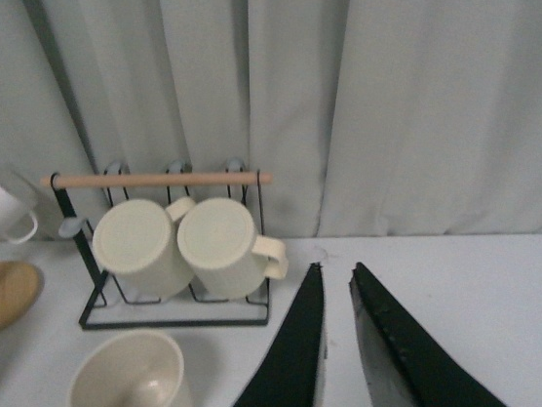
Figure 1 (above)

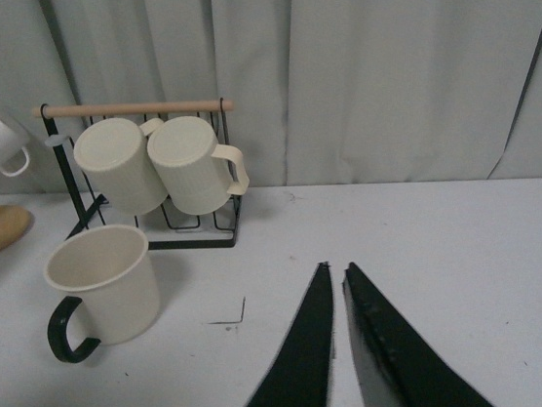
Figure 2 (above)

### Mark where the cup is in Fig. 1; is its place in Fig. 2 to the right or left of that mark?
Left.

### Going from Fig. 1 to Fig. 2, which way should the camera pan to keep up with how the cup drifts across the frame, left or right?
Left.

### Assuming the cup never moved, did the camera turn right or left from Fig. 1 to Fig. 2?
Right.

